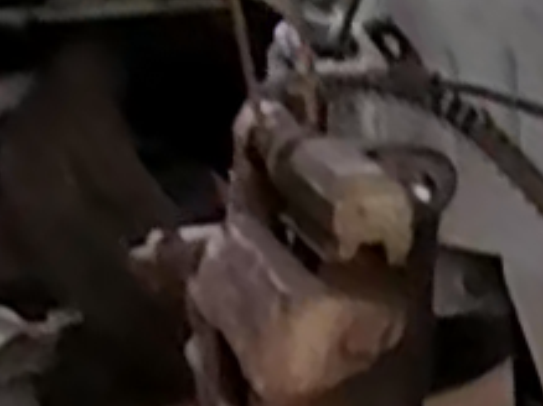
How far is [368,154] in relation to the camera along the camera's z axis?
52.2 centimetres

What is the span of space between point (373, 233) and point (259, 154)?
0.070m

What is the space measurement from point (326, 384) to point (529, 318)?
38.3 cm

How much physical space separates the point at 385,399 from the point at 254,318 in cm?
5.7

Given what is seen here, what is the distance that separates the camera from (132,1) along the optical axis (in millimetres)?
2381

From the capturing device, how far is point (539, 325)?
2.826 ft

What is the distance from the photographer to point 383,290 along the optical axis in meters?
0.509

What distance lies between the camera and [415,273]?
525 millimetres

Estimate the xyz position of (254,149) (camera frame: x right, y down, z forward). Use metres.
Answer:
(-0.006, -0.020, 0.551)

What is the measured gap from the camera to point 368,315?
0.508m

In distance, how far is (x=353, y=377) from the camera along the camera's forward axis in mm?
511

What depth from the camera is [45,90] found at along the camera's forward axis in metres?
2.463

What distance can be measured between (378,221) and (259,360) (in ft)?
0.215

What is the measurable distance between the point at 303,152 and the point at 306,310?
6.1cm

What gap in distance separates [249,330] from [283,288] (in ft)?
0.076

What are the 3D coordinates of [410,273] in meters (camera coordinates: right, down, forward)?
(0.050, 0.026, 0.522)

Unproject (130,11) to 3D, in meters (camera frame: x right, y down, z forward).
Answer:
(-0.224, -0.307, 2.375)

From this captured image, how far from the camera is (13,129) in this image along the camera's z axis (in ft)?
8.340
